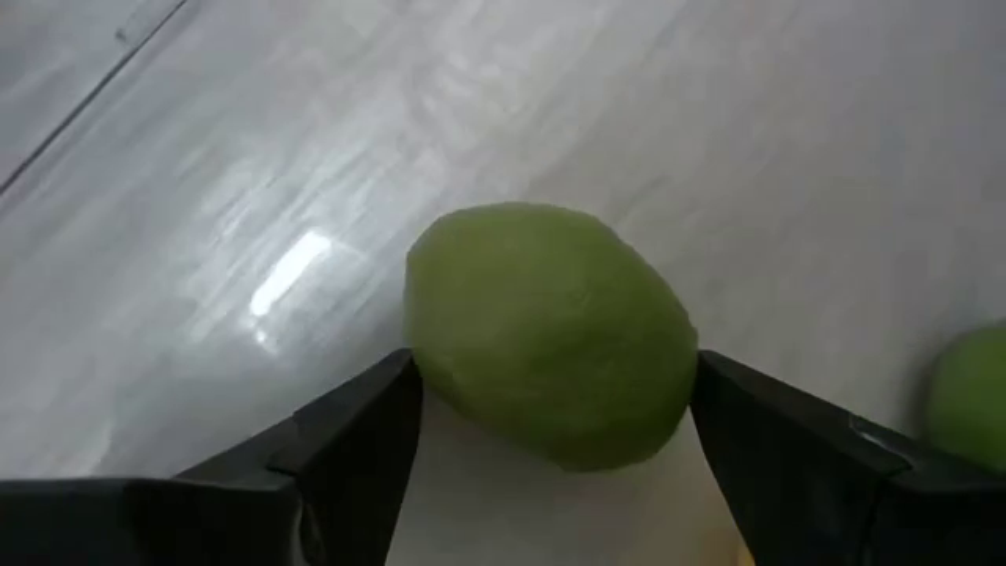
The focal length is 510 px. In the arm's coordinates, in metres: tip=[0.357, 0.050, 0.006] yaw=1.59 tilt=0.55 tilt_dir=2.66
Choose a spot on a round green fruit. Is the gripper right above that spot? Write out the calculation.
Round green fruit: at (550, 332)
Where the gripper would land: (554, 376)
Gap right in the image ≈ -0.011 m
Gap up in the image ≈ 0.008 m
Image right, in the arm's axes = (cos(yaw), sin(yaw)) = (cos(1.59), sin(1.59)) = (-0.019, 1.000)
Image up, in the arm's axes = (-sin(yaw), cos(yaw)) = (-1.000, -0.019)
Move = gap right * image right + gap up * image up = -0.011 * (-0.019, 1.000) + 0.008 * (-1.000, -0.019) = (-0.008, -0.011) m
Goal = tip + move = (0.357, 0.050) + (-0.008, -0.011) = (0.349, 0.039) m
Distance to move = sqrt((-0.008)^2 + (-0.011)^2) = 0.014 m
Lined up (within 0.02 m)? 0.014 < 0.02, so yes
